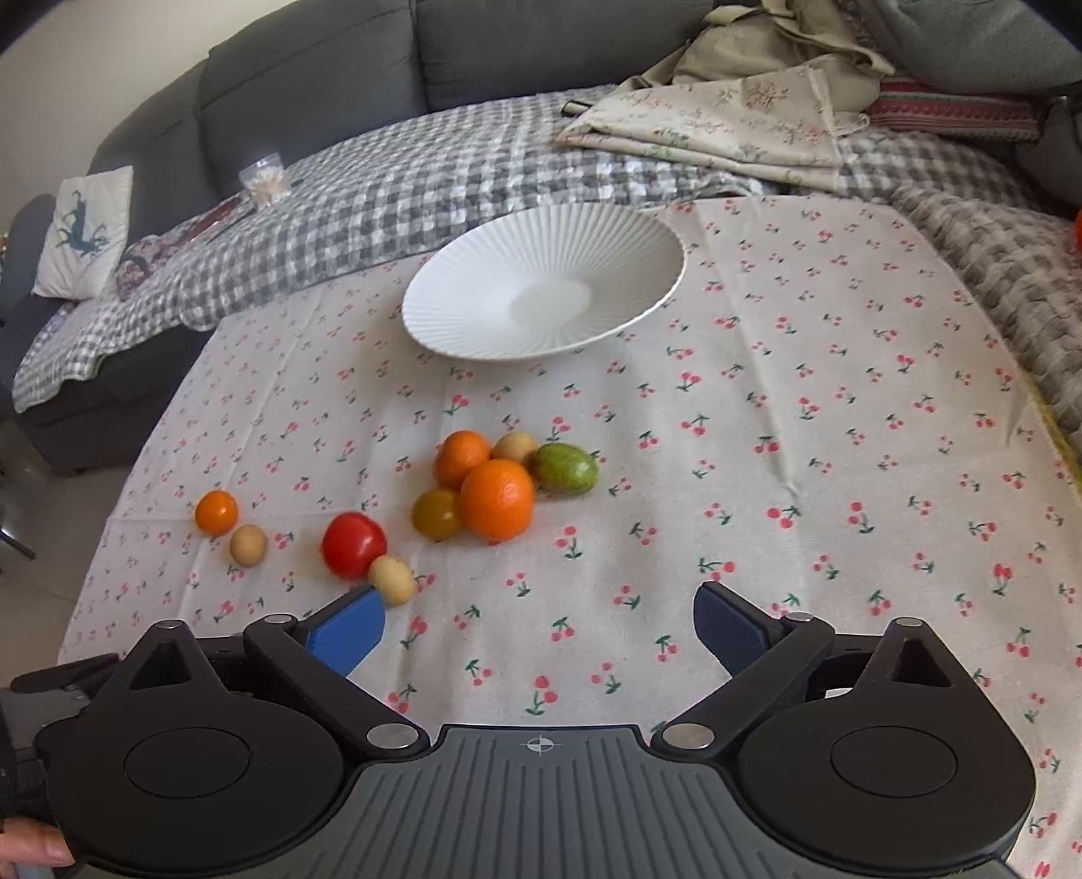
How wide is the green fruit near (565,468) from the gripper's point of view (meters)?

0.034 meters

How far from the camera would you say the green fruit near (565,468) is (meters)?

0.261 meters

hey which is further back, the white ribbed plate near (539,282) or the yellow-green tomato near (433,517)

the white ribbed plate

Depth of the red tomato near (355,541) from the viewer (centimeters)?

25.7 centimeters

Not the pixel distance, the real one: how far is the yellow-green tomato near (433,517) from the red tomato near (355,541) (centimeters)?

4.5 centimeters

